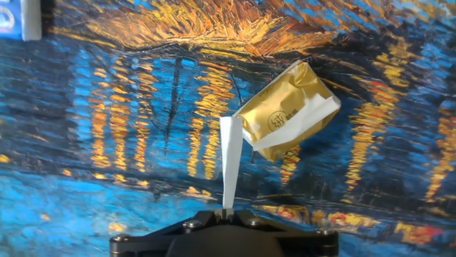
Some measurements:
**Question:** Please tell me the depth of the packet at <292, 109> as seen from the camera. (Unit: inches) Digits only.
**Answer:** 17.3

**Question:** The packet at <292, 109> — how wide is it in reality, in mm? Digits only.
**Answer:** 93

